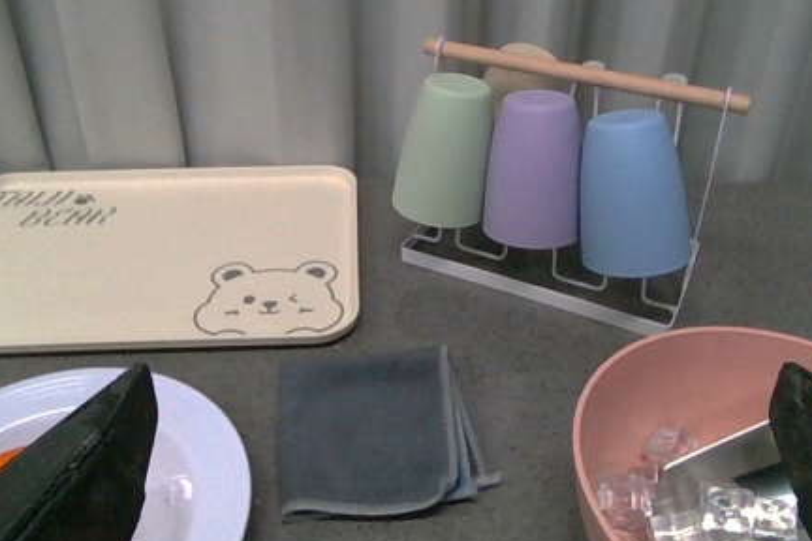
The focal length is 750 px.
The folded dark grey cloth at (374, 455) - up or down from the gripper's centerline in the wrist image? Reply in plain English.
In image space, the end effector points at the folded dark grey cloth at (374, 455) after moving down.

How far forward, along the gripper's axis, is the folded dark grey cloth at (374, 455) from the tips of the jaws? Measure in cm. Reply in plain English.
Depth-wise, along the approach, the folded dark grey cloth at (374, 455) lies in front of the fingers by 24.8 centimetres.

Relative to the gripper, how far over to the left or right is the folded dark grey cloth at (374, 455)? Measure in cm. Reply in plain English.
The horizontal offset in the image from the tool tip to the folded dark grey cloth at (374, 455) is 1.7 centimetres left.

